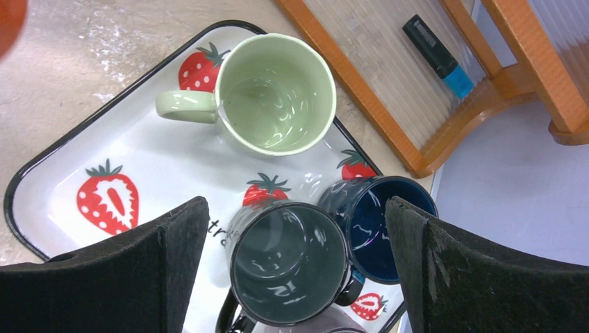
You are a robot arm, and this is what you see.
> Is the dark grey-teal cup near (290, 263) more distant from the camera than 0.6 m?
Nope.
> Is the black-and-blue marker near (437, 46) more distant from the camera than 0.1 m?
Yep.
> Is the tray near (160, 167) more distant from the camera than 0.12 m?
Yep.
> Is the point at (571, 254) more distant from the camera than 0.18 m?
Yep.
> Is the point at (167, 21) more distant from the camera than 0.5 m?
Nope.
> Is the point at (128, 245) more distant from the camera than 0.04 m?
Yep.
